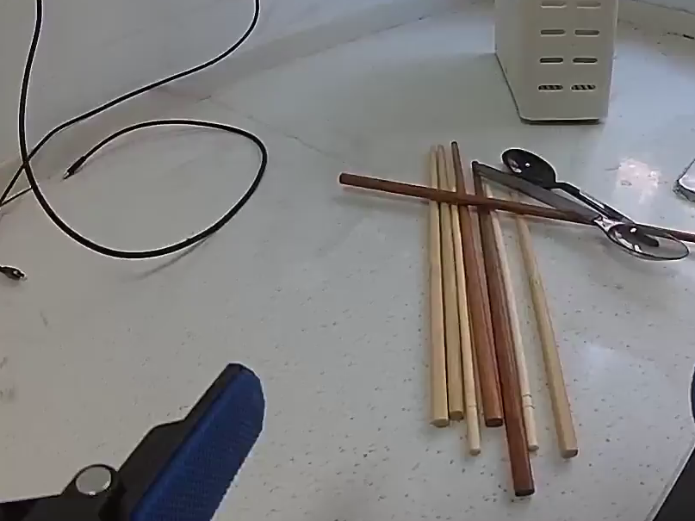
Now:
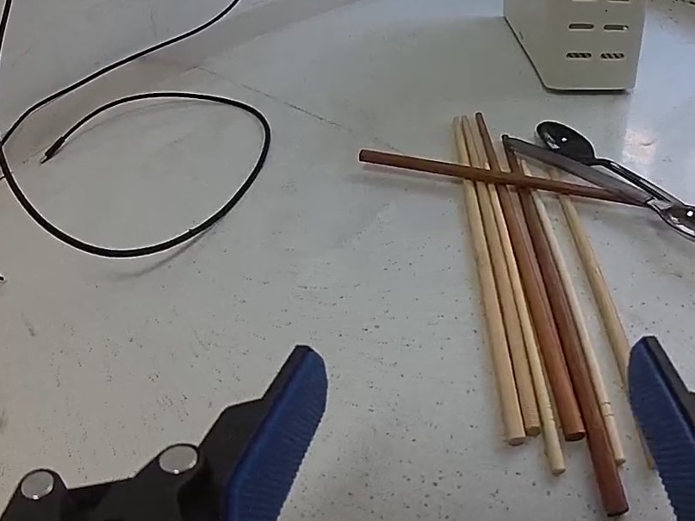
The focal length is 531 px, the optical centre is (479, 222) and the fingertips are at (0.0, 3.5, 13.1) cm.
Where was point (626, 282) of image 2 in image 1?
[565, 292]
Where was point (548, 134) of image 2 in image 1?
[512, 160]
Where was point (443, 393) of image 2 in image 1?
[384, 381]
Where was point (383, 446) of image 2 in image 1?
[326, 422]
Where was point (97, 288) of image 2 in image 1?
[105, 285]
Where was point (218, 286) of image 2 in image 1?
[208, 286]
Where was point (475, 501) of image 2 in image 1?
[398, 473]
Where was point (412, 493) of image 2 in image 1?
[344, 461]
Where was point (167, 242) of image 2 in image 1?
[168, 247]
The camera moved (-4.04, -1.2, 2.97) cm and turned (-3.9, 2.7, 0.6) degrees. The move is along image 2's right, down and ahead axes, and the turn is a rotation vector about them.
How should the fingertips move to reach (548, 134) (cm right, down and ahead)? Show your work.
In image 1: (512, 160)
Lens distortion: small
Corrected for the turn = (512, 160) rotated by (3.9, -2.7, -0.6) degrees = (486, 123)
Disparity in x = 486 - 548 = -62 px
Pixels from centre = 486 - 479 = 7 px
Depth = (focal length * move right - pixels from centre * move ahead) / disparity = (531 * (-4.04) - 7 * 2.97) / (-62) = (-2145.24 - 20.79) / (-62) = -2166.03 / (-62) = 34.9 cm
Right of the camera = (x - centre x) * depth / focal length = (548 - 479) * 34.9 / 531 = 4.5 cm
Down from the camera = (y - centre y) * depth / focal length = (134 - 222) * 34.9 / 531 = -5.8 cm
From the fingertips = (right, down, depth) - fingertips = (4.5, -5.8, 34.9) - (0.0, 3.5, 13.1) = (4.5, -9.3, 21.8) cm
Between the fingers? no
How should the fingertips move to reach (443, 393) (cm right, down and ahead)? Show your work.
In image 1: (384, 381)
Lens distortion: small
Corrected for the turn = (384, 381) rotated by (3.9, -2.7, -0.6) degrees = (361, 345)
Disparity in x = 361 - 443 = -82 px
Pixels from centre = 361 - 479 = -118 px
Depth = (focal length * move right - pixels from centre * move ahead) / disparity = (531 * (-4.04) - (-118) * 2.97) / (-82) = (-2145.24 - (-350.46)) / (-82) = -1794.78 / (-82) = 21.9 cm
Right of the camera: about -1.5 cm
Down from the camera: about 7.4 cm
From the fingertips = (right, down, depth) - fingertips = (-1.5, 7.4, 21.9) - (0.0, 3.5, 13.1) = (-1.5, 3.9, 8.8) cm
Between the fingers? no
